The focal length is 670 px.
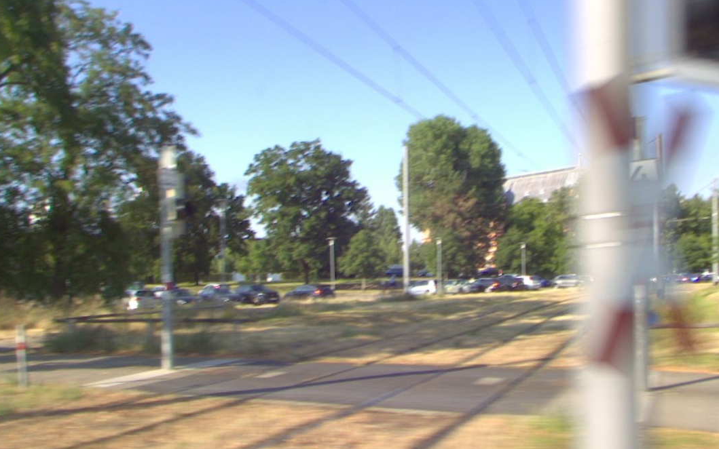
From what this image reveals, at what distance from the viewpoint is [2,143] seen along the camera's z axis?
2799 cm

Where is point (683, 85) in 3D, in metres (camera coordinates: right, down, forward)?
(1.39, -0.57, 2.87)

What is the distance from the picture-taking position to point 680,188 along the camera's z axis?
118 inches

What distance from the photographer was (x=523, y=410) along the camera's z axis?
766 cm

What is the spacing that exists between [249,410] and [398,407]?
1852 millimetres

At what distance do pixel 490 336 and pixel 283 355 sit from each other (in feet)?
21.7

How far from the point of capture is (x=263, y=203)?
75.8m

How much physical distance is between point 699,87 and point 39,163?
89.2ft

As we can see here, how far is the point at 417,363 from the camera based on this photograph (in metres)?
12.6

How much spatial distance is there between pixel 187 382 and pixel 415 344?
6.82m

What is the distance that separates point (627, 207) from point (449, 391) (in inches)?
264

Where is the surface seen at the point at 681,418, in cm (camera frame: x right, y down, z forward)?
(344, 198, 684)

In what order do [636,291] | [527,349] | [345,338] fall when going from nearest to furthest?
[636,291]
[527,349]
[345,338]

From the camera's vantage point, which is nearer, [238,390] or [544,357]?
[238,390]

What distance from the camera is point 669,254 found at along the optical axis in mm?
2898

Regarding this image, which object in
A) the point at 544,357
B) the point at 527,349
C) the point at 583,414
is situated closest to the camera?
the point at 583,414

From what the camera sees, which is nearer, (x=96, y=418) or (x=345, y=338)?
(x=96, y=418)

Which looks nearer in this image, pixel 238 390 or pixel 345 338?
pixel 238 390

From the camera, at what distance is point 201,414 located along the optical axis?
7862 millimetres

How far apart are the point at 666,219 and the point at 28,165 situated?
27003 mm

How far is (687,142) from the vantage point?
3.29 metres

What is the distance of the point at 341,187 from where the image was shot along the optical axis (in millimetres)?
79894

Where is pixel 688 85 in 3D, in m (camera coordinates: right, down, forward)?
(1.42, -0.57, 2.88)
